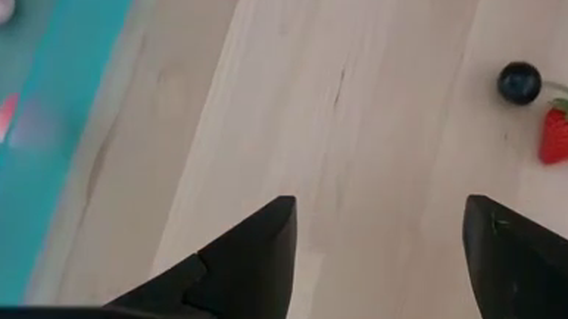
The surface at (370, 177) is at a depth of 278 millimetres.
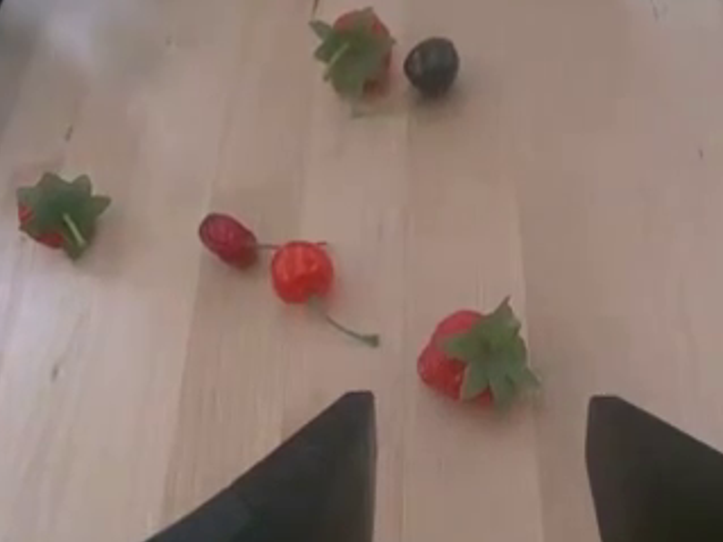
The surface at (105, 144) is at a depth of 395 millimetres.
